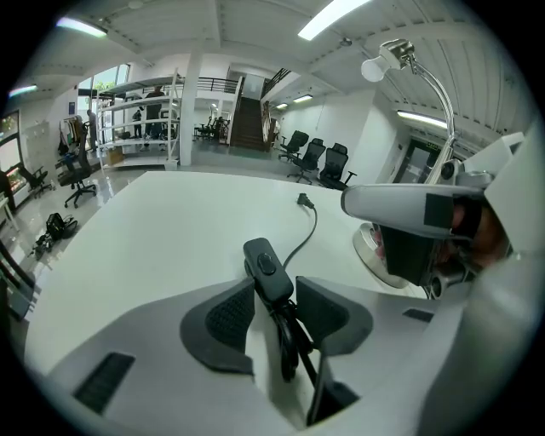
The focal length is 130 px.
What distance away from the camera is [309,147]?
113.50 inches

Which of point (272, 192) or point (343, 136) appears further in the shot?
point (343, 136)

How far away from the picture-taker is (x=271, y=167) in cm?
345.7

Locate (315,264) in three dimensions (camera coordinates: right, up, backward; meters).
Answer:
(0.059, -0.067, -0.168)

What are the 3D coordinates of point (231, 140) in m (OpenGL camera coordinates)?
(-1.467, 2.658, -4.004)

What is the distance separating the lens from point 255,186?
325 mm

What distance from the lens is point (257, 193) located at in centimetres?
29.5

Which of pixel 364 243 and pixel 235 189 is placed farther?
pixel 235 189

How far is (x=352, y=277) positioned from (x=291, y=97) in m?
6.058

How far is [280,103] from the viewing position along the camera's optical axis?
4.692m

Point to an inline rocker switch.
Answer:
[266,266]

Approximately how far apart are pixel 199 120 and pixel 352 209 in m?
7.763

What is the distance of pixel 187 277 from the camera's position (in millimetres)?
117

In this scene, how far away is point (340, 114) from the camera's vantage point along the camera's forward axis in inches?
102.35

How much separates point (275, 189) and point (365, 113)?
3422mm

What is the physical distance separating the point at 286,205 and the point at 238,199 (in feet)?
0.340

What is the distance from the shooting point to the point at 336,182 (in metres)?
2.299

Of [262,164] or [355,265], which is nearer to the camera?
[355,265]
